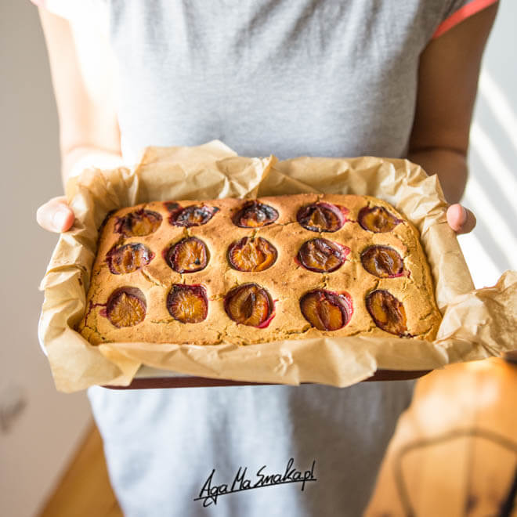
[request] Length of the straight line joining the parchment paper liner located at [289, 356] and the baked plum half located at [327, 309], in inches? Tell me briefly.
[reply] About 3.0 inches, straight-line.
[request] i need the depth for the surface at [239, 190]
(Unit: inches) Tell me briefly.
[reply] Maybe 26.8 inches.
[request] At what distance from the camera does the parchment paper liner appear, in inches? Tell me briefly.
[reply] The camera is 21.3 inches from the parchment paper liner.
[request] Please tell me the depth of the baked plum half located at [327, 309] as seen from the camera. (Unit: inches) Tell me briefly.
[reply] Close to 23.8 inches.
